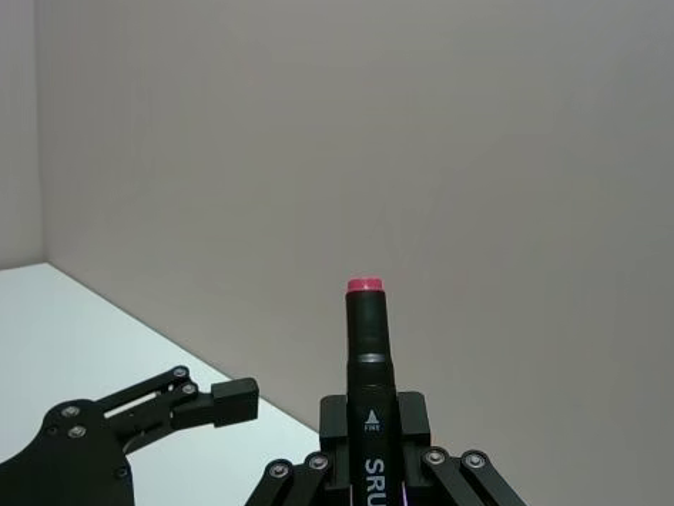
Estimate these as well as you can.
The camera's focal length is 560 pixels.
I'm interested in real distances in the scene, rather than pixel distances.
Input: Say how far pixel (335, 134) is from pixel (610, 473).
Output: The 3D distance between pixel (335, 134) and pixel (610, 473) comes to 29 centimetres.
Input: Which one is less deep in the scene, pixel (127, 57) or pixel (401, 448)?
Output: Comparing how far pixel (127, 57) and pixel (401, 448) are from the camera, the nearer is pixel (401, 448).
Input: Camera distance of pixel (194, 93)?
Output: From the lens, pixel (194, 93) is about 52 centimetres away.
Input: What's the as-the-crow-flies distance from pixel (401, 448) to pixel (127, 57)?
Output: Pixel (401, 448) and pixel (127, 57) sit about 56 centimetres from each other.
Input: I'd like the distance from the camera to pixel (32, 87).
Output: Pixel (32, 87) has a depth from the camera of 74 centimetres.
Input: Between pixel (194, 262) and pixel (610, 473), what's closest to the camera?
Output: Comparing how far pixel (194, 262) and pixel (610, 473) are from the camera, the nearer is pixel (610, 473).
